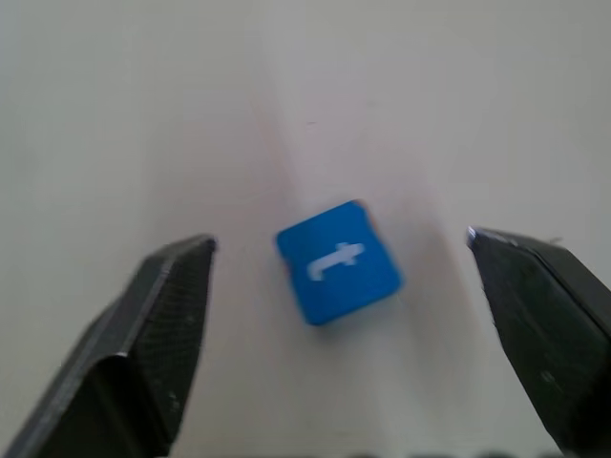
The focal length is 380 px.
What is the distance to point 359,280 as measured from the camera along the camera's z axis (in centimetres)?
10.9

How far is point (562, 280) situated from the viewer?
6.6cm

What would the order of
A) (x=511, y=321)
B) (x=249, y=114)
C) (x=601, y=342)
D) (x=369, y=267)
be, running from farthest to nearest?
(x=249, y=114)
(x=369, y=267)
(x=511, y=321)
(x=601, y=342)

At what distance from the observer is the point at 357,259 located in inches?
4.37

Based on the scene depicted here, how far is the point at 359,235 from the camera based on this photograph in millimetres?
113

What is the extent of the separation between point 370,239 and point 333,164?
38mm

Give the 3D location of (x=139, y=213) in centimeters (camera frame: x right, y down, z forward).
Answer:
(-6.0, -0.6, 14.0)

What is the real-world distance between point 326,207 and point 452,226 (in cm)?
4.3

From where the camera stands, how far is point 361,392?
0.358ft

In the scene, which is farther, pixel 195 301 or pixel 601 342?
pixel 195 301

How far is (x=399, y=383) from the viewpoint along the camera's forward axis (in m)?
0.11

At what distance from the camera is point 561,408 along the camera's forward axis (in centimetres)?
6.6

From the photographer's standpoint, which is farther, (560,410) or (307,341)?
(307,341)

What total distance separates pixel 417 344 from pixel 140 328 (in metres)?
0.08

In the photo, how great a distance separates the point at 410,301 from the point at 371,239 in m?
0.02

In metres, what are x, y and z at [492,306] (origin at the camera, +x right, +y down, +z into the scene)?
(0.046, 0.019, 0.089)

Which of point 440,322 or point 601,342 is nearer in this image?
point 601,342

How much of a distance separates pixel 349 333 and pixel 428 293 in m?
0.03

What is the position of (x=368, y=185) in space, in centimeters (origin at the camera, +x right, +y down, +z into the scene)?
(2.4, -1.5, 13.3)

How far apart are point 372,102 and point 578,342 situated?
0.11m

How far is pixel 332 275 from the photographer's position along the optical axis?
0.11 metres

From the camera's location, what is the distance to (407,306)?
117 millimetres

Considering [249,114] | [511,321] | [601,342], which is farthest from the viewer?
[249,114]
